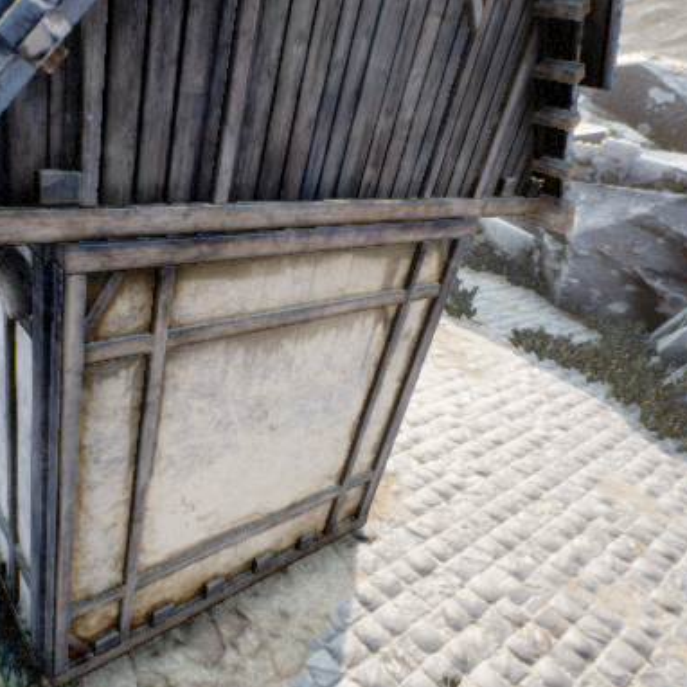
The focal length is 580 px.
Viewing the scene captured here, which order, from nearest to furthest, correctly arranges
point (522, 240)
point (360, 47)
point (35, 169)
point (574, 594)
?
point (35, 169) < point (360, 47) < point (574, 594) < point (522, 240)

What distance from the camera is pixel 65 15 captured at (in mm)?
1431

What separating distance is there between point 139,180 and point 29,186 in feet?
1.49

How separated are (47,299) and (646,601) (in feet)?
19.2

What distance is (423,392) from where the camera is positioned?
8180mm

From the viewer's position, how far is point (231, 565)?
430cm

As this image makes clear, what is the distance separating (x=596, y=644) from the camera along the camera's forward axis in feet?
16.9

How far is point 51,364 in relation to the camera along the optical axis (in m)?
2.47

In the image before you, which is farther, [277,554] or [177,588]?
[277,554]

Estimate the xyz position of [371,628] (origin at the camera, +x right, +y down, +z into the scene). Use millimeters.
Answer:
(184, 2220, 4584)

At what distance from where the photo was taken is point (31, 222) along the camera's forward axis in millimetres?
1998

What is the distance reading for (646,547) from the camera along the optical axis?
650 cm

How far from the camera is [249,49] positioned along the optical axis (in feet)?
7.71

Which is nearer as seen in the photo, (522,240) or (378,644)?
(378,644)

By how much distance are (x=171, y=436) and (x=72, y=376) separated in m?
0.84

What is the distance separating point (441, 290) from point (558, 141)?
1.31 m

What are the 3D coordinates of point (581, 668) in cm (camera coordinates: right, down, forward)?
(181, 254, 488)

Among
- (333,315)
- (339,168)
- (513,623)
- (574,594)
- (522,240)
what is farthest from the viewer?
(522,240)

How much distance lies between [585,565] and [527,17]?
4.84m

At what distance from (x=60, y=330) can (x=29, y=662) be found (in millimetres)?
2599

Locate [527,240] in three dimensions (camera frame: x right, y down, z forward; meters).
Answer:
(4.16, -2.42, 14.31)

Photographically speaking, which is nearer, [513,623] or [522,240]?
[513,623]

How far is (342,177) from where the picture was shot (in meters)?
3.18
